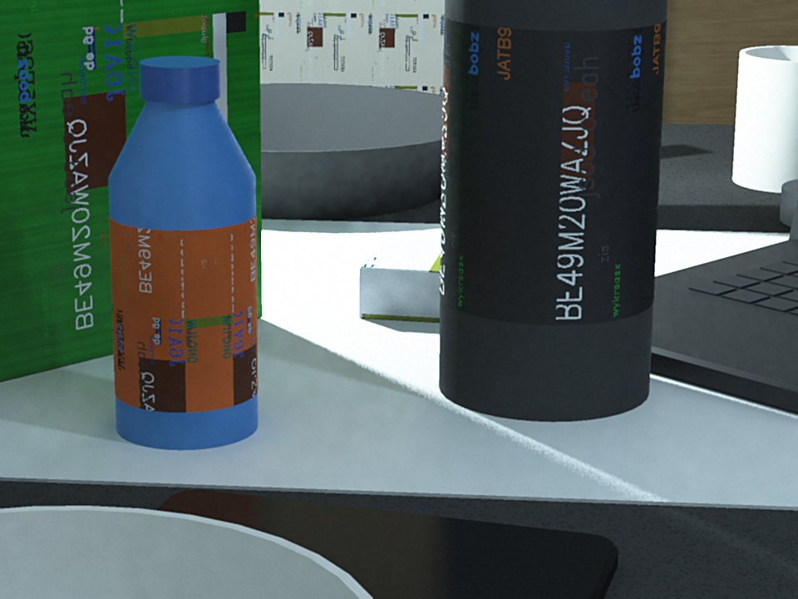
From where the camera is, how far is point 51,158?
801 millimetres

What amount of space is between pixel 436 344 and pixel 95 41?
202 mm

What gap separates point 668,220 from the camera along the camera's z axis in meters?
1.112

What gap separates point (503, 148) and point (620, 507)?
0.150 m

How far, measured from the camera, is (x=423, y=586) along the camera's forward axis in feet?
1.944

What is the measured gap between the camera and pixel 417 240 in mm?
948

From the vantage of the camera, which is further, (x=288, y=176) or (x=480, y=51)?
(x=288, y=176)

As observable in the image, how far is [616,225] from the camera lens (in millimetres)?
750

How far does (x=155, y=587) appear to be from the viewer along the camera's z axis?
495mm

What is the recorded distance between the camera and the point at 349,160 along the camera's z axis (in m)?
1.078

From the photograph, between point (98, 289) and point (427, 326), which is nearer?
point (98, 289)

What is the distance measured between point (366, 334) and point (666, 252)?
224 mm

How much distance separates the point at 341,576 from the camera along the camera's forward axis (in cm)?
45.8

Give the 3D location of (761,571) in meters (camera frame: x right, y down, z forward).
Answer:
(0.118, 0.088, 0.627)

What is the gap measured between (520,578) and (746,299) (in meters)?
0.332

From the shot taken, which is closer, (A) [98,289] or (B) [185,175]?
(B) [185,175]

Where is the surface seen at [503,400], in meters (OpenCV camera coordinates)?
(0.042, 0.040, 0.767)

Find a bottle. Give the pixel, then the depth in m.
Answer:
[184,267], 0.710 m
